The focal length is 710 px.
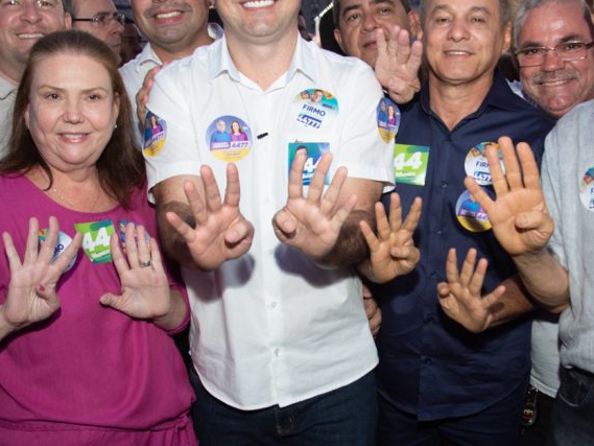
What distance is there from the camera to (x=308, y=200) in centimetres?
197

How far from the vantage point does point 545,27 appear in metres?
2.80

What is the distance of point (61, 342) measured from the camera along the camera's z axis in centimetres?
209

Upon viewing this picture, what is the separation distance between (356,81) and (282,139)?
312 mm

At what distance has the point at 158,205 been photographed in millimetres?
2255

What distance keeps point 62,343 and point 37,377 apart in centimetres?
12

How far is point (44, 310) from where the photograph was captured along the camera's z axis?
6.53 ft

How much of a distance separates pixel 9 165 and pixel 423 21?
150 centimetres

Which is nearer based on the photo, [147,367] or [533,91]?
[147,367]

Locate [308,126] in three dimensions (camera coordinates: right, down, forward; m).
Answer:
(0.04, -0.30, 2.22)

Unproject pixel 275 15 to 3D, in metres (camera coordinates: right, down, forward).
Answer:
(-0.06, -0.63, 2.22)

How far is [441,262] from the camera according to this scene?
2.49 metres

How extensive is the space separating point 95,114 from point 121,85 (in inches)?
6.9

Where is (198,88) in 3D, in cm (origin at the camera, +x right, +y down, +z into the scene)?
(-31, -42, 230)

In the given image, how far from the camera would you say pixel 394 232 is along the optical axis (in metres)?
2.13

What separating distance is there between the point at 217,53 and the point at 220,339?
3.01 ft

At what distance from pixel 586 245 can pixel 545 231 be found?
0.24 m

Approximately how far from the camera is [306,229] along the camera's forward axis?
2010 millimetres

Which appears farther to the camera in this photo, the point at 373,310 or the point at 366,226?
the point at 373,310

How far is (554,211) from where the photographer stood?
221cm

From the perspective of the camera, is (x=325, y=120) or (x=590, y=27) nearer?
(x=325, y=120)
